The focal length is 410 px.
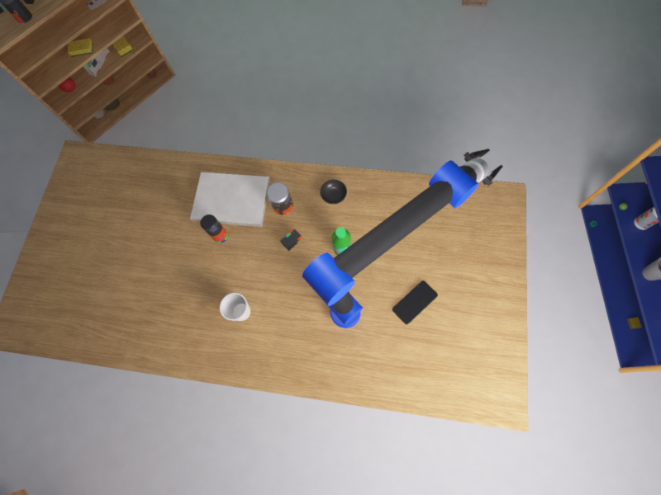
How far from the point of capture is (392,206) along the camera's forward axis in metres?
1.421

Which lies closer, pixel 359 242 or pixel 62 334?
pixel 359 242

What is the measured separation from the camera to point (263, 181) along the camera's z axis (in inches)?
57.29

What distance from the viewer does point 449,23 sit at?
2.494 metres

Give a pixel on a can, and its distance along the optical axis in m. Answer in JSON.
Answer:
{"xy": [280, 198], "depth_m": 1.335}

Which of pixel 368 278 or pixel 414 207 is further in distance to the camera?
pixel 368 278

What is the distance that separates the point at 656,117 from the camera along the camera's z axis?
2199 mm

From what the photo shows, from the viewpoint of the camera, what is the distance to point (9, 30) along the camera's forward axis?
1771 millimetres

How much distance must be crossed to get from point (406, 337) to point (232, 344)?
1.794 ft

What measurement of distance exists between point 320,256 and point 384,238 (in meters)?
0.138

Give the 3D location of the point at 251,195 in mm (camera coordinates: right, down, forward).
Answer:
(-277, -181, 1440)

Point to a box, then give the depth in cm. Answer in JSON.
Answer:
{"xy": [291, 239], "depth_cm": 137.1}

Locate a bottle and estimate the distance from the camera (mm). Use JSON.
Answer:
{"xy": [340, 240], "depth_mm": 1252}

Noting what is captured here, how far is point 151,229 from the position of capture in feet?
4.754

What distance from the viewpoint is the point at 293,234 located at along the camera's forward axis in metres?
1.376

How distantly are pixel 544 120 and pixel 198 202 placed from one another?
6.198ft

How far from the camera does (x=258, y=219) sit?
140.9cm

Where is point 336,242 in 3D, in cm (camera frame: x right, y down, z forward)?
(1.9, -1.4, 126.4)

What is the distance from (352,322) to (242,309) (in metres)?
0.361

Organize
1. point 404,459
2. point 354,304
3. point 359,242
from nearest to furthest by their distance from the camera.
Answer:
point 359,242
point 354,304
point 404,459
